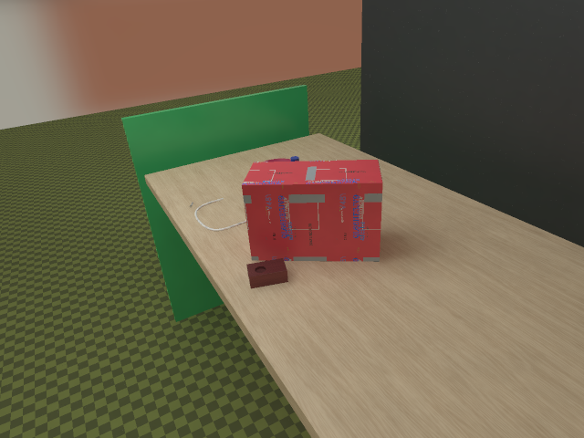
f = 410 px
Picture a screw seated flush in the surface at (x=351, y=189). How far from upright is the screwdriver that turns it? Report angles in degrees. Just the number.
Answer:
90
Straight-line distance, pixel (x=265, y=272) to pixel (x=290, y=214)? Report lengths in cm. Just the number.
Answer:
11.1
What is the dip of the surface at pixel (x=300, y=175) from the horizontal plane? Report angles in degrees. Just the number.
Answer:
0
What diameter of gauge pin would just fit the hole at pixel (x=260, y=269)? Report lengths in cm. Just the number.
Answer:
2.0
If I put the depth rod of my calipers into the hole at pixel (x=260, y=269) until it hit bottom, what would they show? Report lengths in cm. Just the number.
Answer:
0.5
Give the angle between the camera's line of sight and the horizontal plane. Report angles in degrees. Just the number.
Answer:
29
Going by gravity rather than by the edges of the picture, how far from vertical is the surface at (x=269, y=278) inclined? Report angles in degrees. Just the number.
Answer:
1
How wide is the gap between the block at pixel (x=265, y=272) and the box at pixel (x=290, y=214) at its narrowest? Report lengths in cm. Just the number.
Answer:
2.6
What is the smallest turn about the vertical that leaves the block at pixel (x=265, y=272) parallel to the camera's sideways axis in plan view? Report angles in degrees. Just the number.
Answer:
12
